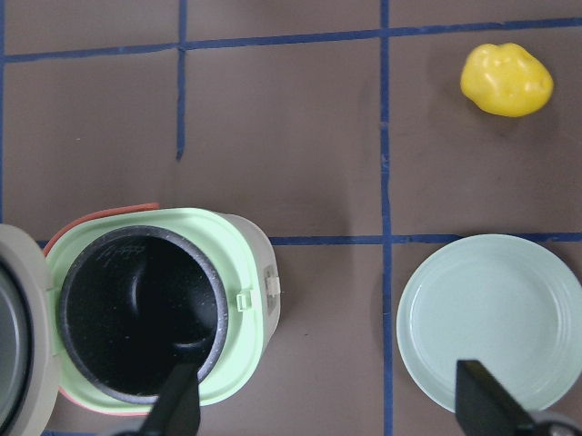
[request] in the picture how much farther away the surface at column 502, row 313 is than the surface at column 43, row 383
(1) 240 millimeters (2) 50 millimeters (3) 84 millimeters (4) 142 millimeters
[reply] (4) 142 millimeters
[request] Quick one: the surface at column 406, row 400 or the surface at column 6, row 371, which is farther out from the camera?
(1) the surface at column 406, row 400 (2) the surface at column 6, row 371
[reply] (1) the surface at column 406, row 400
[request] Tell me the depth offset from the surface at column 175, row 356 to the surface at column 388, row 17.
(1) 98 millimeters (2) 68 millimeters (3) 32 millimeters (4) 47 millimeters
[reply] (2) 68 millimeters
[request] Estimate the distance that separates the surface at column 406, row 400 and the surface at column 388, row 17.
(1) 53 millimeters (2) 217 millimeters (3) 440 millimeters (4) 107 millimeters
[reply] (3) 440 millimeters
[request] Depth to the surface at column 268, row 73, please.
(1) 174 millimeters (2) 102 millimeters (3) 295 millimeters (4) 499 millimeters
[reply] (4) 499 millimeters
